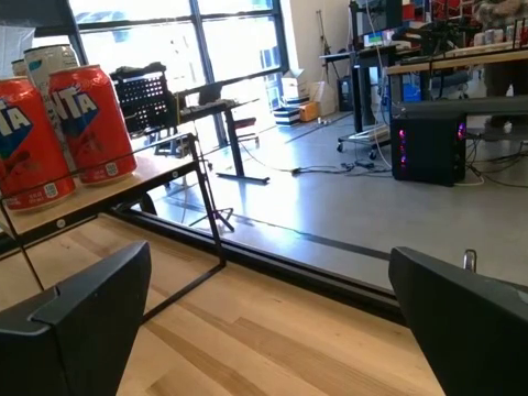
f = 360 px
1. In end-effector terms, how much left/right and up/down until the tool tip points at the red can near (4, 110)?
0.222 meters left, 0.020 meters up
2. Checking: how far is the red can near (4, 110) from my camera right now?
0.311 meters
